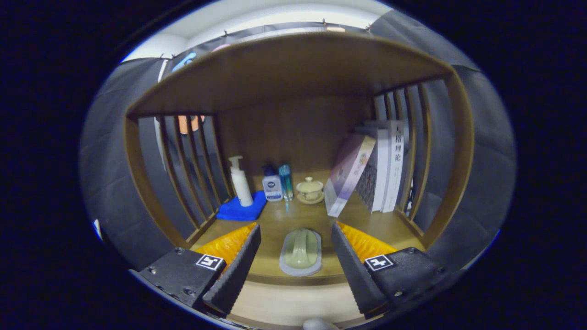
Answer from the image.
Query: Guess how far the spot at pixel [209, 88] is from the lens. Answer in inches. Leave out the unit.
Result: 7.9
Query: Depth of the blue cloth at pixel [242, 208] from the viewer in inches? Leave out the unit.
Result: 16.5
Query: Please tell me the depth of the white pump bottle at pixel [240, 180] as seen from the camera. Answer in inches. Leave out the unit.
Result: 17.0
Query: Where along the depth axis is the saucer at pixel [312, 202], counting from the camera in inches? Leave out the unit.
Result: 17.3
Query: Can you tell how far the wooden countertop at pixel [274, 220] is from the camera in inches? Leave out the unit.
Result: 15.1
Query: How far is the wooden countertop at pixel [274, 220] from the blue cloth at pixel [242, 208] in inches? Leave out the unit.
Result: 4.6
Query: What's the range from the camera to the spot at pixel [362, 124] in inches? Leave out the unit.
Result: 16.9
Query: In terms of distance from the camera, does the spot at pixel [278, 215] exceed the spot at pixel [395, 242]? True or false?
Result: True.
